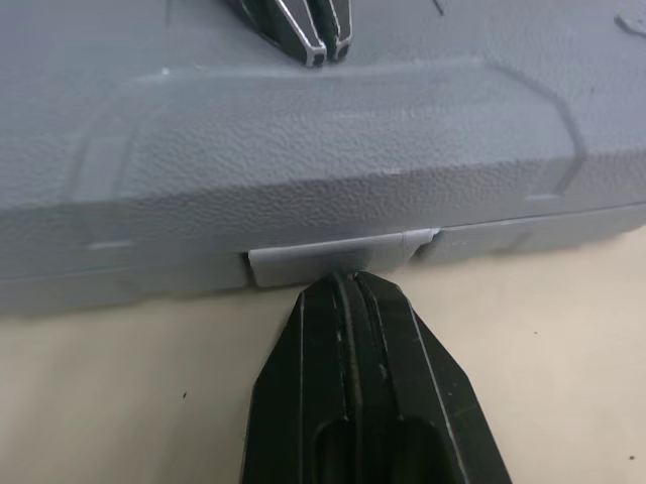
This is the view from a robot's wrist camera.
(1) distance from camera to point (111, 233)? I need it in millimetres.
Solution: 69 mm
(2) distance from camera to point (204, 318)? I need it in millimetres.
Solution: 100 mm
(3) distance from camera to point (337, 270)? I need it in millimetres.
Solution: 88 mm
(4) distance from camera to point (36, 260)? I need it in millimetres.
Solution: 72 mm
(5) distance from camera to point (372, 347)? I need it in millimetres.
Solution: 64 mm
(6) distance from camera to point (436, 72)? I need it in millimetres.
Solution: 76 mm
